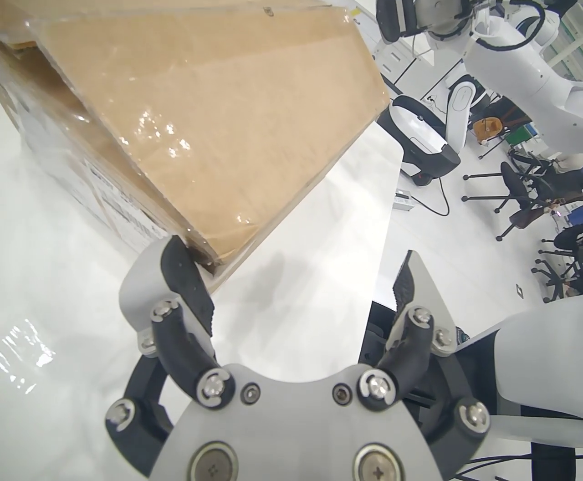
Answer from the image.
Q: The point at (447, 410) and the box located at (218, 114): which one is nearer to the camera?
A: The point at (447, 410).
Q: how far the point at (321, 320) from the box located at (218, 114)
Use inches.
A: 10.4 inches.
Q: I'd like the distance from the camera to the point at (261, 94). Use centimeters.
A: 13.3 centimeters.
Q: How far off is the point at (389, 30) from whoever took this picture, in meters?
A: 0.267 meters.
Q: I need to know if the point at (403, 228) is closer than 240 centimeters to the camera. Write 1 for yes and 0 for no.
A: 1
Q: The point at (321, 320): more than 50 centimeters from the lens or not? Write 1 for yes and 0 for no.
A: 0
